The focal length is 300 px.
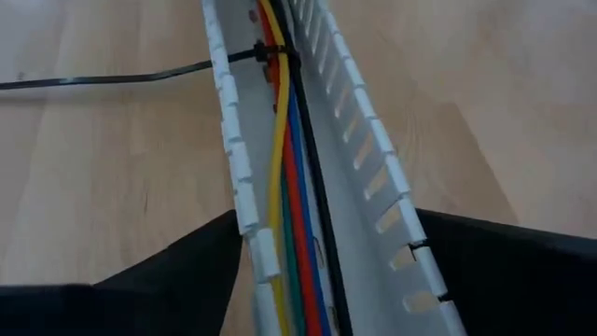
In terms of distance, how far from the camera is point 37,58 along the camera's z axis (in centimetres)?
16.0

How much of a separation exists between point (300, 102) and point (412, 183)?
6.4 cm

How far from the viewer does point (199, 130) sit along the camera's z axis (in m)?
0.145

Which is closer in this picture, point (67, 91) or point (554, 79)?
point (67, 91)

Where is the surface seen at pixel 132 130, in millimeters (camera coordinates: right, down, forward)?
(-80, -19, 143)

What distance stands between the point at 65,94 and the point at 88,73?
1.6cm

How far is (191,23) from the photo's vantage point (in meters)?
0.179

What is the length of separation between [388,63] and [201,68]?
0.341ft

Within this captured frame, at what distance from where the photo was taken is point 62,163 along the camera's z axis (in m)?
0.133

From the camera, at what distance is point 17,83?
14.9 cm

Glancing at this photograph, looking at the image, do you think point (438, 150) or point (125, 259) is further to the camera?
point (438, 150)

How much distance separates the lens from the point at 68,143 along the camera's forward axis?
0.138 metres

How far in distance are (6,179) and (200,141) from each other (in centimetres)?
8.2

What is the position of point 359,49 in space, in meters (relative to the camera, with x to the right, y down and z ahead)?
(0.034, -0.071, 0.176)

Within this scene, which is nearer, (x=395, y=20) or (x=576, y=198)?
(x=576, y=198)

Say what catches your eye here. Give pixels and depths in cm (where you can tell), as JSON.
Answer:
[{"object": "slotted channel", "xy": [363, 160]}, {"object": "ziptie", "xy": [111, 78], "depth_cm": 15.2}, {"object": "cables", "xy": [290, 187]}]

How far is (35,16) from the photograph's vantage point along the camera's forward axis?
17.5 centimetres

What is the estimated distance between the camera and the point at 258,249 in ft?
0.265
